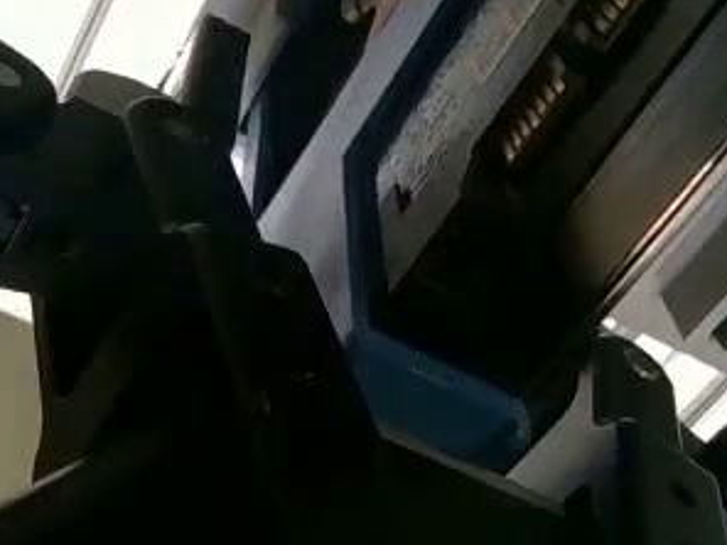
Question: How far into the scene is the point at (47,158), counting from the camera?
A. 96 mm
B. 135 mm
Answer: A

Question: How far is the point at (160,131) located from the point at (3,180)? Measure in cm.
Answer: 2.0 cm.

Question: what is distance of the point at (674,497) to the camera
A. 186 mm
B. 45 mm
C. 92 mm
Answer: C

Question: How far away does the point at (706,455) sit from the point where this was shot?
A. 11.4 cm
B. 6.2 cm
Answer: A

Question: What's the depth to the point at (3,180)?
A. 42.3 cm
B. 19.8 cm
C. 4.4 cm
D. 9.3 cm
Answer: D

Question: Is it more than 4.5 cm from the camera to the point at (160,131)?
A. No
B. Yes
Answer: B

